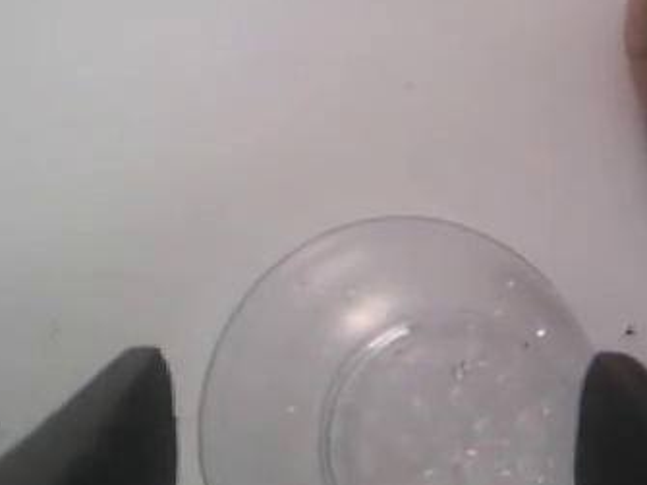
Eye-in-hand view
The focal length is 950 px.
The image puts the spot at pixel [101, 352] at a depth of 0.210 m.
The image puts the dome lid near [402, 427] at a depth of 0.214 m.
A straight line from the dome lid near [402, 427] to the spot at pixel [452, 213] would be 0.050 m long.
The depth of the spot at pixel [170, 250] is 0.214 m.
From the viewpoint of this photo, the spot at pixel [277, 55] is 0.222 m away.
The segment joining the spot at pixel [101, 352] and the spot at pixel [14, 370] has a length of 0.018 m.
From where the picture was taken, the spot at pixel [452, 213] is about 0.222 m away.
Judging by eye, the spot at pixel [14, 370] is 0.207 m from the camera.
